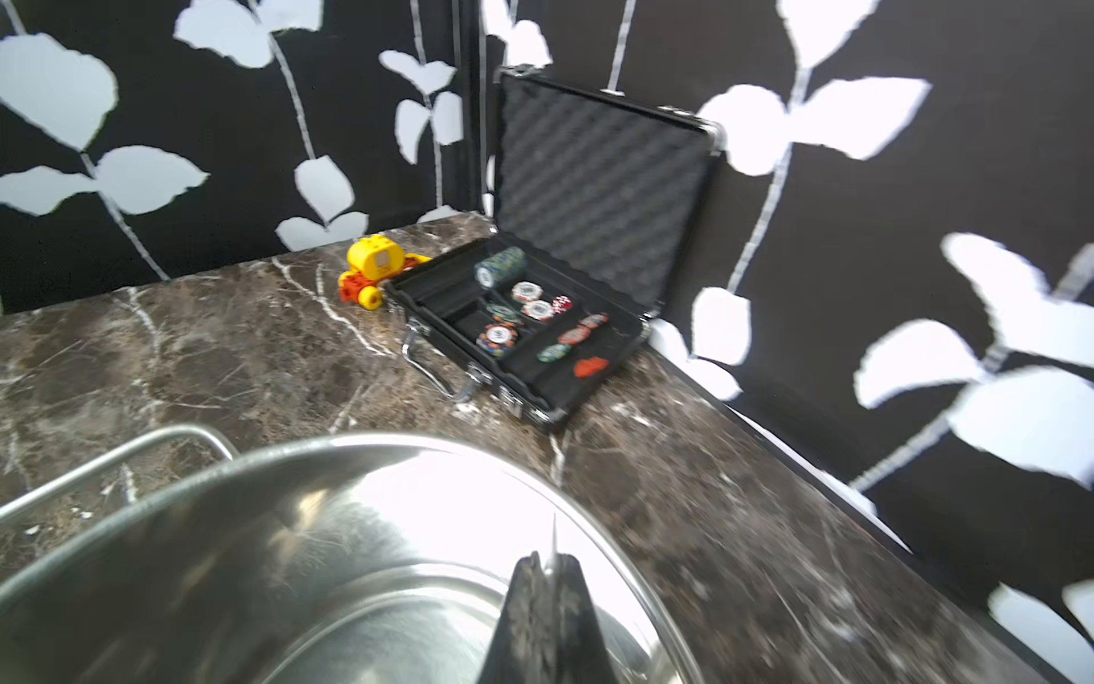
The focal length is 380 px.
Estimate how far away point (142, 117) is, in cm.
45.9
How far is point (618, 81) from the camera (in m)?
0.45
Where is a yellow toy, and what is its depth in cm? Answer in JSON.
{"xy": [378, 260], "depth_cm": 49.6}
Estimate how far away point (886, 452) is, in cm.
35.6
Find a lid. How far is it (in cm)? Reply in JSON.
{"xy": [601, 165], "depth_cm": 45.5}
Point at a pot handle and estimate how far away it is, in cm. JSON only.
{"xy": [119, 454], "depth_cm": 15.9}
